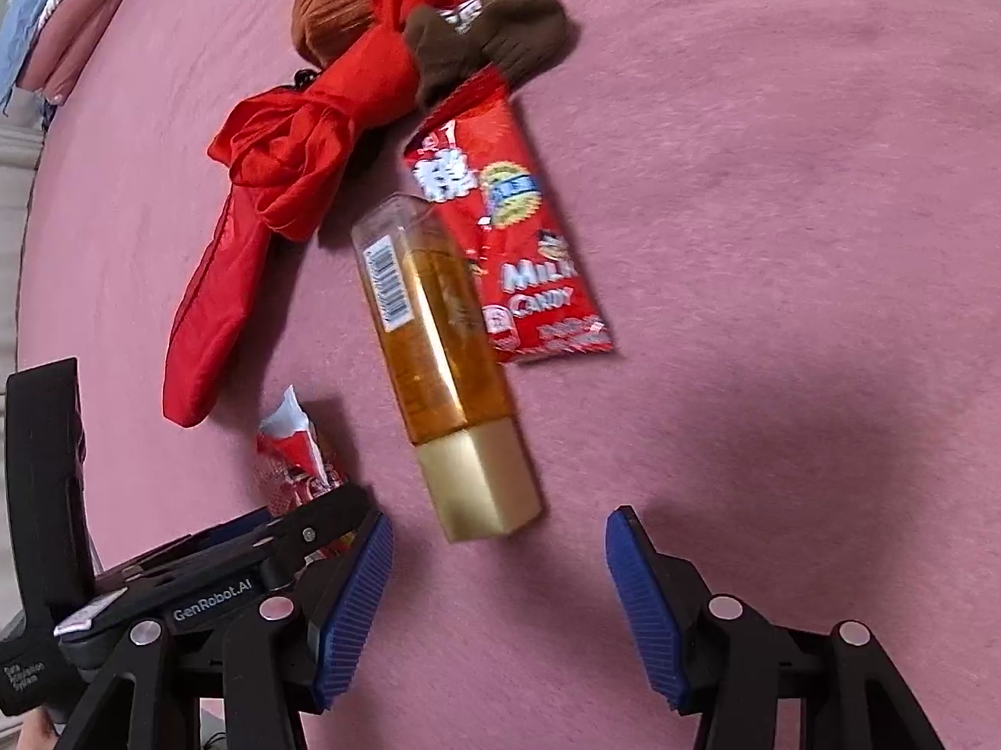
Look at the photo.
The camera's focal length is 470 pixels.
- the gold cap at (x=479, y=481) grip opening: 3 cm.
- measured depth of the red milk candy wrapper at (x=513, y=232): 14 cm.
